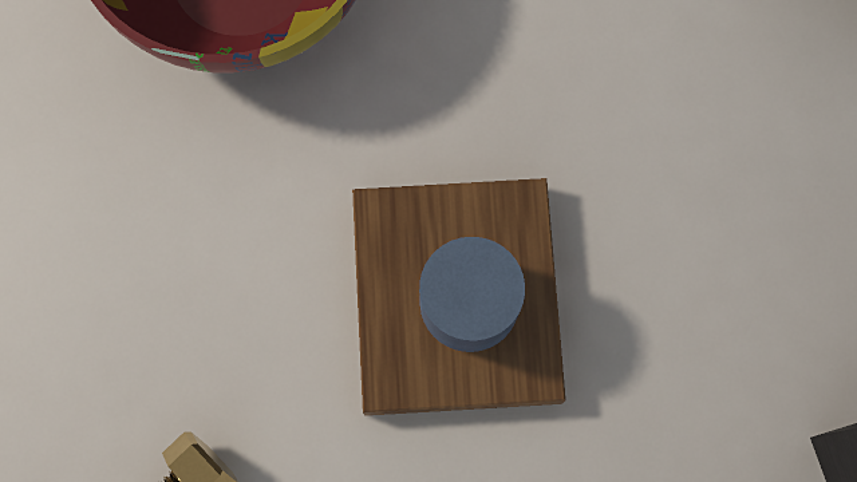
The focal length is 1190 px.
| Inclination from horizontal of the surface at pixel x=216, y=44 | 41 degrees |
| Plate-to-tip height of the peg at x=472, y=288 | 2.1 cm |
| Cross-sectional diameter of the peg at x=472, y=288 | 2.6 cm |
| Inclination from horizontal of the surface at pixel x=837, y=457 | 90 degrees |
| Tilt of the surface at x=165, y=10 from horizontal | 40 degrees |
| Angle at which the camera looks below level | 77 degrees |
